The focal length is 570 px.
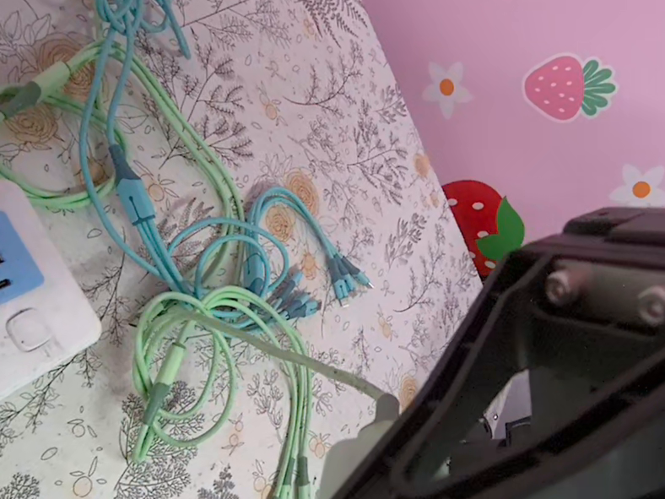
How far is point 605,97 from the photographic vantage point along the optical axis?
61.1 centimetres

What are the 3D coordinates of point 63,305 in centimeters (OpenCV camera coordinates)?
(-12.1, 2.5, 27.4)

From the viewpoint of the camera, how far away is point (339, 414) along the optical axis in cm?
44.1

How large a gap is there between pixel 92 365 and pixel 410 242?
35.7 centimetres

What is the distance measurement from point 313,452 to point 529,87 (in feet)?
1.510

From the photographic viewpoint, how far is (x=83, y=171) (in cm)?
32.2

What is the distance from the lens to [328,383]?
1.444 ft

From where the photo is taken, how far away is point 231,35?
1.506 ft

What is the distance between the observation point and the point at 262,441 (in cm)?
37.7

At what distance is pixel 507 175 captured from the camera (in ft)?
2.302

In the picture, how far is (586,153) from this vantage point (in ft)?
2.112

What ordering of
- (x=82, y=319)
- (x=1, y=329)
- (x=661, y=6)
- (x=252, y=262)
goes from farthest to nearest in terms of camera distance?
(x=661, y=6), (x=252, y=262), (x=82, y=319), (x=1, y=329)

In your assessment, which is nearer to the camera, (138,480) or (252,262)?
(138,480)

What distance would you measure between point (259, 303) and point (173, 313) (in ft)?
0.166

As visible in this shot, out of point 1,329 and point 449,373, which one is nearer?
point 449,373

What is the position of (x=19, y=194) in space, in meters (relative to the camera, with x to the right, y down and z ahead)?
(-0.138, -0.021, 0.274)

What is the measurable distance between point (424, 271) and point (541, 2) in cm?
29.6

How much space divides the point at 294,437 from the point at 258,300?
0.103 meters

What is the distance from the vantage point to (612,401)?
81 millimetres

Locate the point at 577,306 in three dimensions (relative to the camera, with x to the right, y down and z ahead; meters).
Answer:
(0.051, 0.011, 0.111)

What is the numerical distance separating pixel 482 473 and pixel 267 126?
0.409 metres

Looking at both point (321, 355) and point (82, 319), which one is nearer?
point (82, 319)

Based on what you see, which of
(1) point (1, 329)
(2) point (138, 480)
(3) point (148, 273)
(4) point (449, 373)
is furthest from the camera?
(3) point (148, 273)
